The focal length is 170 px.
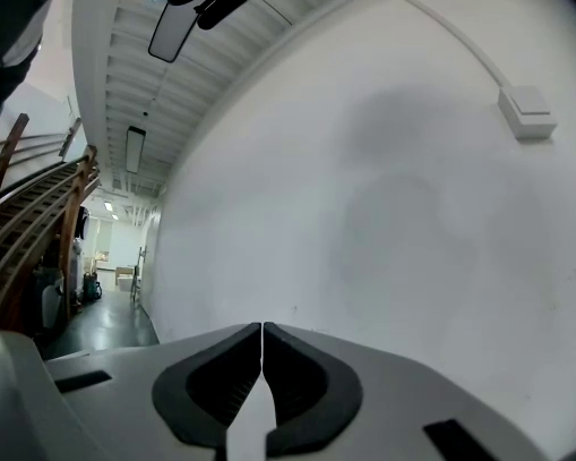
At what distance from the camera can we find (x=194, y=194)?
1.159 m

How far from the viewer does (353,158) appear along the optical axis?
0.378 m

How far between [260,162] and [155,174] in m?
3.578

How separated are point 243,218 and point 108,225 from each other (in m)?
6.661

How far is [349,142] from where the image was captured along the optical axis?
39.1 cm

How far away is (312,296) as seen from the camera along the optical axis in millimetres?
380

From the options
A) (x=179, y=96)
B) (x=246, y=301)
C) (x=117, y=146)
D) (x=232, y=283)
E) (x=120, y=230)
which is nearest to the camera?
(x=246, y=301)

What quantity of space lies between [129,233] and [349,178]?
6.391m

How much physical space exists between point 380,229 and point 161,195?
3.588 m

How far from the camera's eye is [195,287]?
0.847 meters

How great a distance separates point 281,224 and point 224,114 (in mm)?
1138

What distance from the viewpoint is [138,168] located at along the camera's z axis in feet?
6.983

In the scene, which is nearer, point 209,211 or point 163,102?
point 209,211

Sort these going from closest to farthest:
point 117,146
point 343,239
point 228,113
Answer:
point 343,239 < point 228,113 < point 117,146

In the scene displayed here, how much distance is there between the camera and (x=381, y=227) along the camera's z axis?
0.313m

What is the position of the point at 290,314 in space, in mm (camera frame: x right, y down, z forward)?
(10, 211, 409)

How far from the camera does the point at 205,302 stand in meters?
0.726

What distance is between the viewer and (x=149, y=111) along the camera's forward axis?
4.715 feet

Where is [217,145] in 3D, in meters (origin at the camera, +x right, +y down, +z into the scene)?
(-0.447, -0.570, 1.022)

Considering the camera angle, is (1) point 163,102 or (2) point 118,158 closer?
(1) point 163,102

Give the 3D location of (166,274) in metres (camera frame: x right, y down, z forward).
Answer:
(-1.125, 0.409, 1.339)

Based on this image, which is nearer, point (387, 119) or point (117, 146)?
point (387, 119)

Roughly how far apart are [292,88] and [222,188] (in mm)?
552
